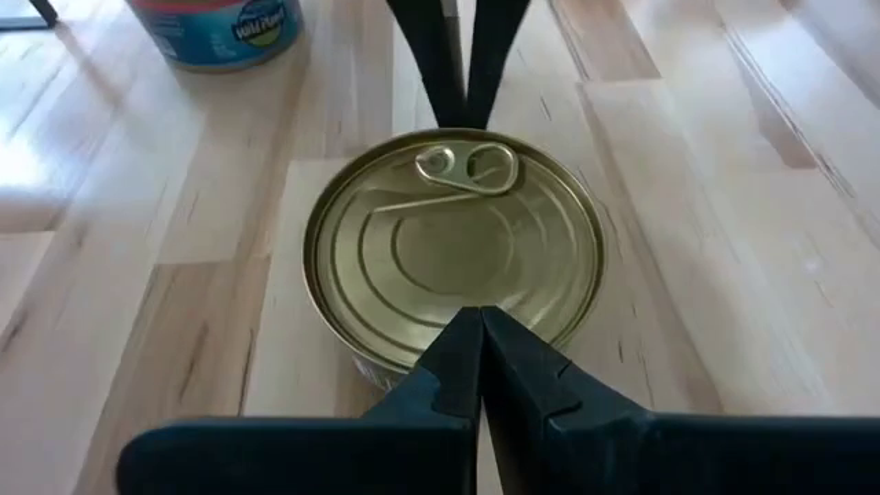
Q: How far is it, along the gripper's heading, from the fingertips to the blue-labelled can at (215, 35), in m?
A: Around 0.139 metres to go.
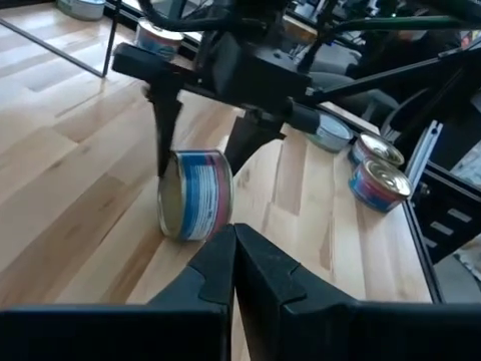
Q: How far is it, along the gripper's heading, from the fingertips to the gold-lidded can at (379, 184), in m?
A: Around 0.348 metres to go.
